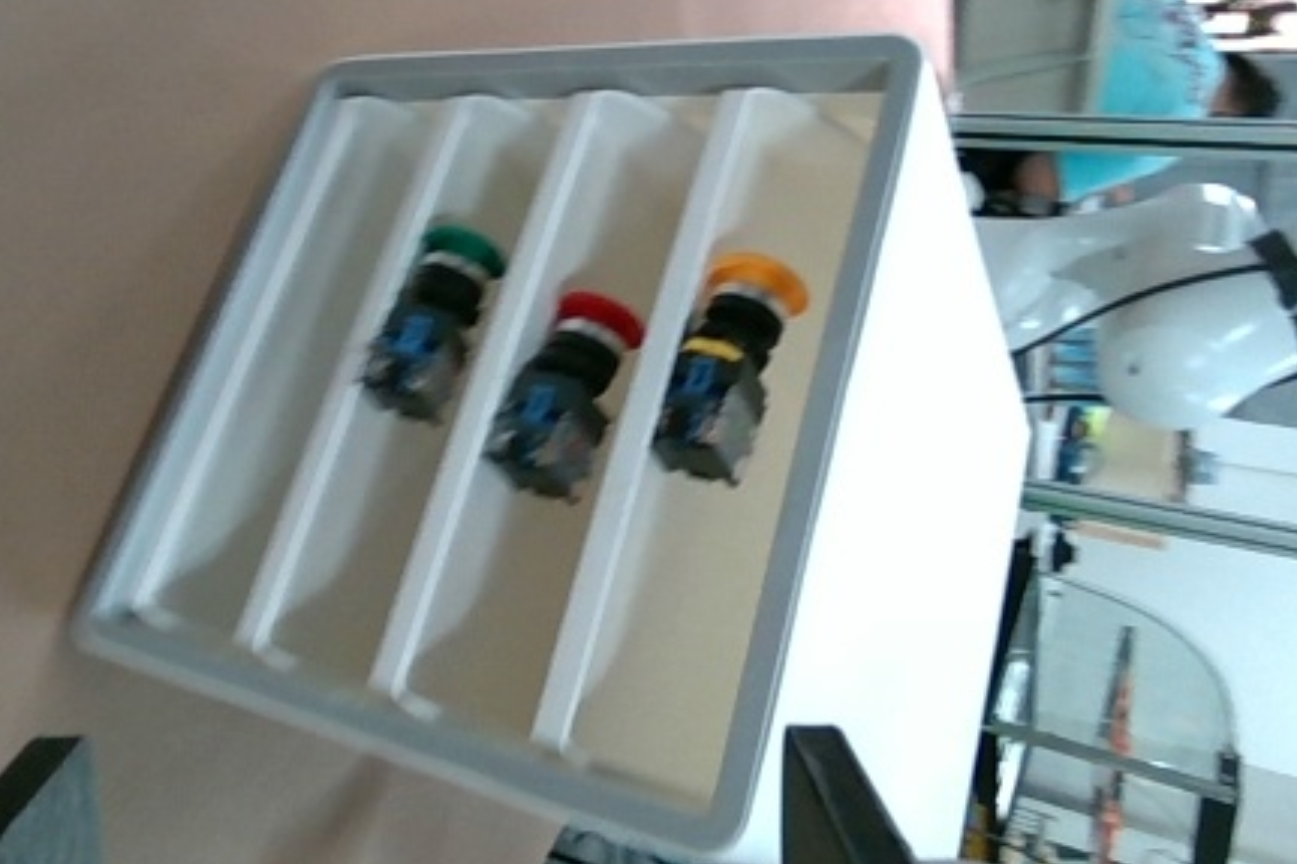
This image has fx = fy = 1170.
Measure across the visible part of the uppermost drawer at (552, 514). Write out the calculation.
Physical size ~ 28.7 cm
Endpoints: (502, 797), (637, 42)
Size in the image = sqrt((637 - 502)**2 + (797 - 42)**2) = 767 px
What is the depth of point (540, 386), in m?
0.44
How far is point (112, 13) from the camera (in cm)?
45.9
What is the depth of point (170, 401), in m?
0.51
